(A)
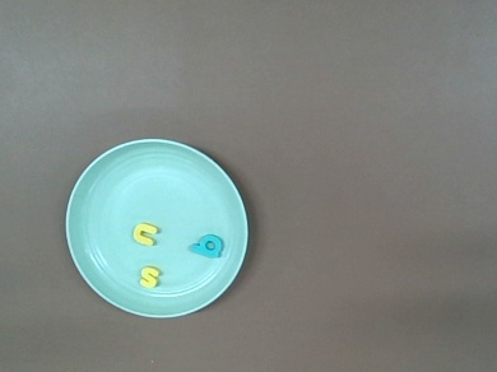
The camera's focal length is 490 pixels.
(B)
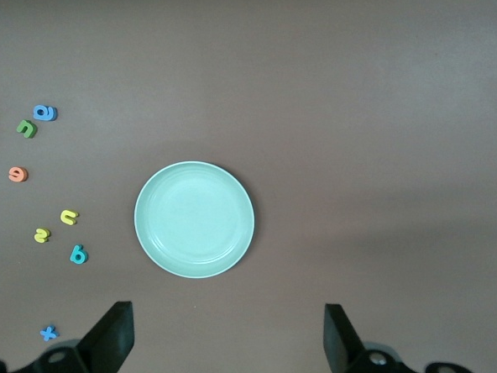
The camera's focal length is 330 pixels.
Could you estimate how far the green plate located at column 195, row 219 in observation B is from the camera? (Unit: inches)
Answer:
21.9
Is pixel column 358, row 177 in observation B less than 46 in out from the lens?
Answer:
Yes.
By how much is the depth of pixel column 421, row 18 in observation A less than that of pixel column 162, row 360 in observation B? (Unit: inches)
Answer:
3.2
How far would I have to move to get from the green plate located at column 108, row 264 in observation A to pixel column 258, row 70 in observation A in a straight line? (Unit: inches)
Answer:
10.8
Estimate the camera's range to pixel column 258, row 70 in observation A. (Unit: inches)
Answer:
21.3
